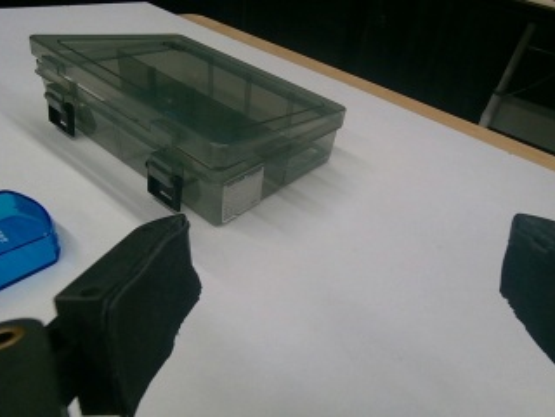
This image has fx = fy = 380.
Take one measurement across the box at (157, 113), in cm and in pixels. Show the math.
Actual size ≈ 20.6 cm
Opposite edges: (37, 61), (298, 175)
Size in pixels = √((298 − 37)² + (175 − 61)²) = 285 px
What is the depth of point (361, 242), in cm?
24.3
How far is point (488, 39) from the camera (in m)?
1.660
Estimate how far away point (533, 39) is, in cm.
145.6
